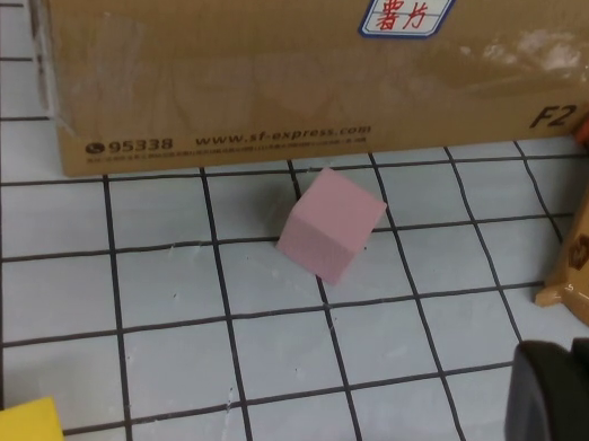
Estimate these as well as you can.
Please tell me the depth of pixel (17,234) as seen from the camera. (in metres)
0.319
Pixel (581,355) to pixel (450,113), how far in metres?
0.279
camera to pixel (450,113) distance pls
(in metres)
0.369
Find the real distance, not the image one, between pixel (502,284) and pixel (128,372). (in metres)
0.197
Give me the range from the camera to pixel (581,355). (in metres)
0.104
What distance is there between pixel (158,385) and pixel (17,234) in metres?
0.098
